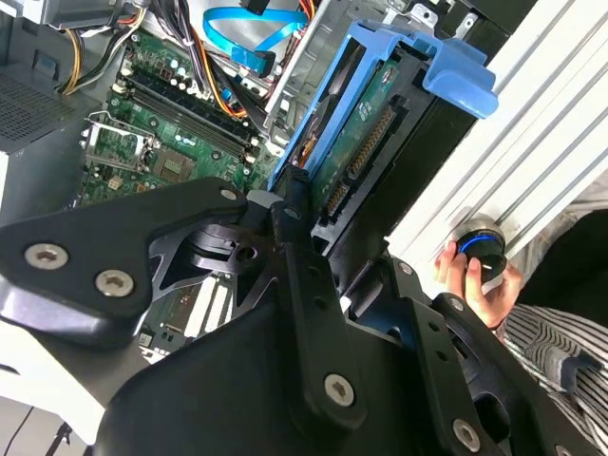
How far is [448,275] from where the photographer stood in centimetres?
47.3

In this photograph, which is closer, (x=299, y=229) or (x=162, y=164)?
(x=299, y=229)

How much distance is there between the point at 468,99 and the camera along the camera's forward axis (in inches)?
4.01

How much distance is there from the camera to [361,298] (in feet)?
0.415

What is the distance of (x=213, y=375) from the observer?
6.3 cm

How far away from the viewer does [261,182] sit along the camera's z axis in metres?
0.445

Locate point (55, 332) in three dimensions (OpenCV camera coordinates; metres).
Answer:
(-0.041, 0.018, 0.062)

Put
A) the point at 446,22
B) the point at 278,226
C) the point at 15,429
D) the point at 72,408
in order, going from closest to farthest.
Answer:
the point at 72,408 < the point at 278,226 < the point at 446,22 < the point at 15,429

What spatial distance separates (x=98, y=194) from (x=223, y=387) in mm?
467

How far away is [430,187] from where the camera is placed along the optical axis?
0.465 metres

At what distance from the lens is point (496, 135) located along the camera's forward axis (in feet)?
1.403

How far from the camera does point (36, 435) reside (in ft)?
4.090

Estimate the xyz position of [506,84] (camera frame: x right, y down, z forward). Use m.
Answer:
(0.218, -0.152, 0.398)

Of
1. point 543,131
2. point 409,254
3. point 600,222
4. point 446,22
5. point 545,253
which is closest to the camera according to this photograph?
point 446,22

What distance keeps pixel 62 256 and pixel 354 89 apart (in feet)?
0.342

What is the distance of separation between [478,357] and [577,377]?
0.729 meters

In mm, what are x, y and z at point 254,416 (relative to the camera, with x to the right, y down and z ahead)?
(-8, 31, 60)

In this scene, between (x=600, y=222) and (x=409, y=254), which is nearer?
(x=409, y=254)

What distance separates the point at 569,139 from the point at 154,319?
0.510 m

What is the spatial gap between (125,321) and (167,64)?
0.376m

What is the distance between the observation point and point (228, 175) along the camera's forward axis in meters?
0.440

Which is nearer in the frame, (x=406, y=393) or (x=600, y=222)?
(x=406, y=393)

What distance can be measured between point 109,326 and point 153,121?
393 millimetres
